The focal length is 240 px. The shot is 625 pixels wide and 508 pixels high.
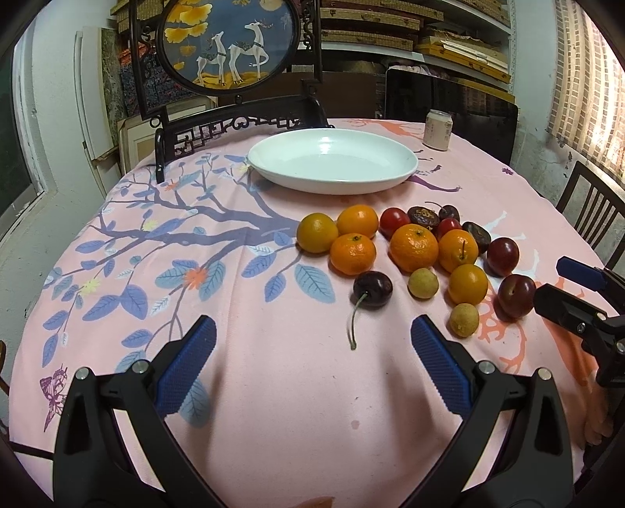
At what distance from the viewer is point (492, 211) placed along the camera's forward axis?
0.279 metres

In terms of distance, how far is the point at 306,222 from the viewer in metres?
0.210

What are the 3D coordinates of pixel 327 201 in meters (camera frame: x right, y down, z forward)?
(0.018, -0.056, 0.286)

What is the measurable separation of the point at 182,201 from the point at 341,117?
1075 millimetres

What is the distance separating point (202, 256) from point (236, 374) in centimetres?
12.4

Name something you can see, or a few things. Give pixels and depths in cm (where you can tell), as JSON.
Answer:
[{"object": "empty white oval dish", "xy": [332, 161], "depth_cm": 37.0}, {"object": "pale drink can", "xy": [438, 129], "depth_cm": 43.9}, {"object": "stemmed cherry", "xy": [372, 289], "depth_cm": 16.5}, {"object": "round deer painting", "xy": [229, 43]}]

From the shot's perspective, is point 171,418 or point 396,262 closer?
point 171,418

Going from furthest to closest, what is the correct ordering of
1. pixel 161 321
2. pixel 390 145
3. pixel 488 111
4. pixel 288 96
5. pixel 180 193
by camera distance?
pixel 488 111 > pixel 288 96 > pixel 390 145 > pixel 180 193 > pixel 161 321

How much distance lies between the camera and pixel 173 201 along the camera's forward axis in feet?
0.999

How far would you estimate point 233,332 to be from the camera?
0.159m

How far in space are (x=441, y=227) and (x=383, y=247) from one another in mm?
66

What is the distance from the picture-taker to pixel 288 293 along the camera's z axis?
187 millimetres

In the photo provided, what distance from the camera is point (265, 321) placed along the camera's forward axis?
0.167 metres

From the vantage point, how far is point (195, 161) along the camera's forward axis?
402mm

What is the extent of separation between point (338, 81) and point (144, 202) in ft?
3.622

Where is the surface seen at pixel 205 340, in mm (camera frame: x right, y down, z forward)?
(-50, 43, 98)

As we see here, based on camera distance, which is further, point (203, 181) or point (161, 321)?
point (203, 181)

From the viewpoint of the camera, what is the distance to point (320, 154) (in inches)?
15.46
